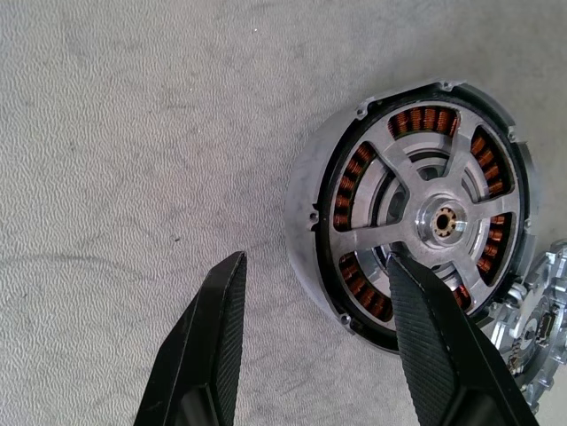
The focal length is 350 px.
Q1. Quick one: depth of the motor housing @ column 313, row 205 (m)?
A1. Around 0.106m.

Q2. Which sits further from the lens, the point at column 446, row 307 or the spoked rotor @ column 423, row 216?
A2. The spoked rotor @ column 423, row 216.

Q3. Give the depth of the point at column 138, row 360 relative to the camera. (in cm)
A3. Around 12.0cm.

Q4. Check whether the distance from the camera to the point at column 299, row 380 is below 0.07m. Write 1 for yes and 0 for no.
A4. 0

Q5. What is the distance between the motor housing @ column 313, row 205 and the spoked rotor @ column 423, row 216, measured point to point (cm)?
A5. Around 3.6cm.

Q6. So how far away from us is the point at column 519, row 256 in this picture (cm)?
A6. Around 12.9cm.

